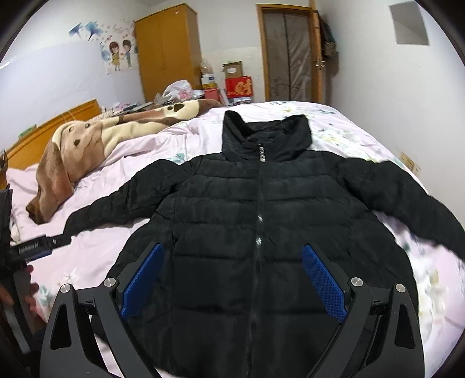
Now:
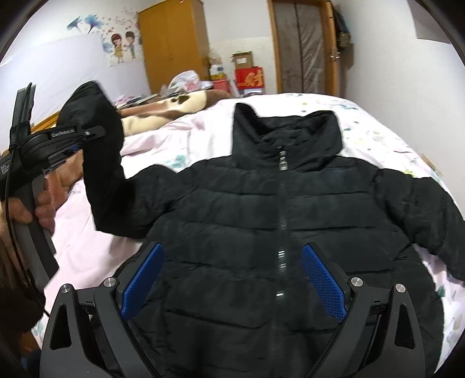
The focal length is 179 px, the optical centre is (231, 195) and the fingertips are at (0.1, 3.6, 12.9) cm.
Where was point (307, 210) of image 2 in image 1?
[280, 187]
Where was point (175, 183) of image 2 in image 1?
[177, 171]
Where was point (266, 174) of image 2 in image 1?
[249, 164]
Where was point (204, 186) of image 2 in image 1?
[201, 173]
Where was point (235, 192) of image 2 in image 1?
[224, 176]
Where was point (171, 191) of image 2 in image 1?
[174, 177]
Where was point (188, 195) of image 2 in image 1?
[188, 179]
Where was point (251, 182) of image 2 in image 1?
[237, 170]
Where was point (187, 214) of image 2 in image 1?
[189, 192]
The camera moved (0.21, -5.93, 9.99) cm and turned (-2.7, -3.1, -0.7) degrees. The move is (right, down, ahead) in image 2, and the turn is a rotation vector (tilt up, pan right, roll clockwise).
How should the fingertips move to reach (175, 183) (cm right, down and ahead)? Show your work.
In image 1: (177, 171)
Lens distortion: small
Corrected for the turn = (177, 171) rotated by (2.7, 3.1, 0.7) degrees = (187, 162)
Parallax in y = 162 - 183 = -21 px
Pixels from centre = 162 - 195 = -33 px
Depth = (focal length * move down - pixels from centre * move ahead) / parallax = (179 * (-5.93) - (-33) * 9.99) / (-21) = (-1061.47 - (-329.67)) / (-21) = -731.8 / (-21) = 34.8 cm
Right of the camera ~ -11.3 cm
Down from the camera ~ -2.4 cm
From the fingertips = (right, down, depth) - fingertips = (-11.3, -2.4, 34.8) - (0.1, 3.6, 12.9) = (-11.4, -6.0, 21.9) cm
Is that point where the fingertips would close? no
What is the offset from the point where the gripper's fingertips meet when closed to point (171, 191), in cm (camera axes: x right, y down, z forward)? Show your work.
In image 1: (174, 177)
Lens distortion: small
Corrected for the turn = (174, 177) rotated by (2.7, 3.1, 0.7) degrees = (184, 168)
Parallax in y = 168 - 191 = -23 px
Pixels from centre = 168 - 195 = -27 px
Depth = (focal length * move down - pixels from centre * move ahead) / parallax = (179 * (-5.93) - (-27) * 9.99) / (-23) = (-1061.47 - (-269.73)) / (-23) = -791.74 / (-23) = 34.4 cm
Right of the camera ~ -12.0 cm
Down from the camera ~ -0.7 cm
From the fingertips = (right, down, depth) - fingertips = (-12.0, -0.7, 34.4) - (0.1, 3.6, 12.9) = (-12.1, -4.3, 21.5) cm
Is that point where the fingertips would close? no
